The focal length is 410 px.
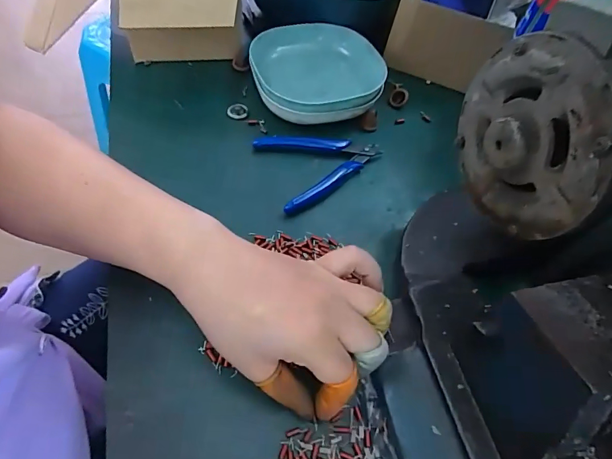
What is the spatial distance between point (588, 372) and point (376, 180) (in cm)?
24.3

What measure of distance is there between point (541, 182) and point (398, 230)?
125mm

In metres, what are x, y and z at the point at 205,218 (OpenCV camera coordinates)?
(-0.066, -0.007, 0.262)

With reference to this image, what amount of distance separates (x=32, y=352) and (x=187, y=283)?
0.341 ft

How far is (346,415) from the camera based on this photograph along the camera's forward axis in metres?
0.281

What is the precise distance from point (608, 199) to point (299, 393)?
0.687 ft

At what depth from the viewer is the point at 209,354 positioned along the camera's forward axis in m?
0.288

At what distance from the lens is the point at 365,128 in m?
0.428

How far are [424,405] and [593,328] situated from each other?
108 millimetres

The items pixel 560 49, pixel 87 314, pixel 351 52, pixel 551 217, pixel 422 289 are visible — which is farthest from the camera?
pixel 351 52

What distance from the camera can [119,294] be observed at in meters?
0.306

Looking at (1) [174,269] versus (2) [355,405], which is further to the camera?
(2) [355,405]

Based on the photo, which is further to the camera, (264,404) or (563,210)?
(264,404)

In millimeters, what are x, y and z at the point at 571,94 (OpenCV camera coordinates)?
(143, -73, 233)

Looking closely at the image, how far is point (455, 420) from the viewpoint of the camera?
0.257 meters

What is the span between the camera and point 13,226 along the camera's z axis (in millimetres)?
287

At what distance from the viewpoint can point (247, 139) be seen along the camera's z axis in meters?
0.433

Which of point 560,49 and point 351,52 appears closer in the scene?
point 560,49

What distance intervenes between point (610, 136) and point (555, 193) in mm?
45

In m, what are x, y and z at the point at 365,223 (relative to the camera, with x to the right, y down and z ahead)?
(0.052, -0.005, 0.374)

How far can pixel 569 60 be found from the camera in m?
0.232

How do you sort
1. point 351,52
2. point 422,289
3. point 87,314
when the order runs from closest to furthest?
point 422,289
point 87,314
point 351,52

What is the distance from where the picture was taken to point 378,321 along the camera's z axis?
255mm
